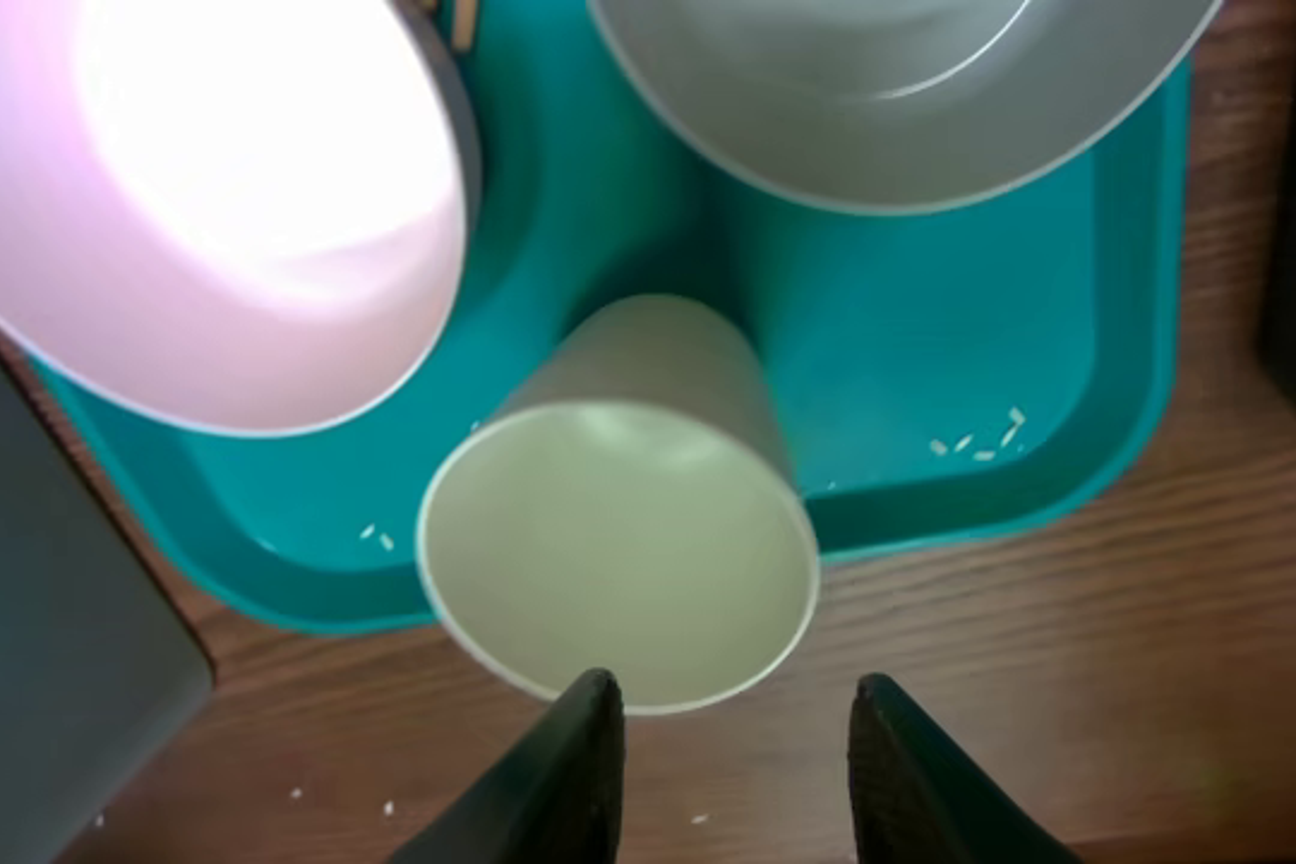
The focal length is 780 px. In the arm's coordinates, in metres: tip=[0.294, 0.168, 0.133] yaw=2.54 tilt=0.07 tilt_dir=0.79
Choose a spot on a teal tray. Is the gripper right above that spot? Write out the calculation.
Teal tray: pixel (934, 322)
Where the gripper would land: (739, 375)
Offset right in the picture ~ 0.053 m
Offset up in the picture ~ 0.000 m
Picture right, in the arm's axes = (cos(yaw), sin(yaw)) = (cos(2.54), sin(2.54)) = (-0.824, 0.566)
Picture up, in the arm's axes = (-sin(yaw), cos(yaw)) = (-0.566, -0.824)
Move = offset right * picture right + offset up * picture up = 0.053 * (-0.824, 0.566) + 0.000 * (-0.566, -0.824) = (-0.044, 0.030) m
New position = tip + move = (0.294, 0.168) + (-0.044, 0.030) = (0.250, 0.198) m
Length of the move = sqrt((-0.044)**2 + 0.030**2) = 0.053 m
Lined up (within 0.02 m)? 0.053 >= 0.02, so no
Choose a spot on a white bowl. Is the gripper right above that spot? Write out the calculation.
White bowl: pixel (886, 106)
Where the gripper would land: (739, 375)
Offset right in the picture ~ 0.034 m
Offset up in the picture ~ 0.055 m
Picture right, in the arm's axes = (cos(yaw), sin(yaw)) = (cos(2.54), sin(2.54)) = (-0.824, 0.566)
Picture up, in the arm's axes = (-sin(yaw), cos(yaw)) = (-0.566, -0.824)
Move = offset right * picture right + offset up * picture up = 0.034 * (-0.824, 0.566) + 0.055 * (-0.566, -0.824) = (-0.059, -0.026) m
New position = tip + move = (0.294, 0.168) + (-0.059, -0.026) = (0.235, 0.142) m
Length of the move = sqrt((-0.059)**2 + (-0.026)**2) = 0.064 m
Lined up (within 0.02 m)? 0.064 >= 0.02, so no
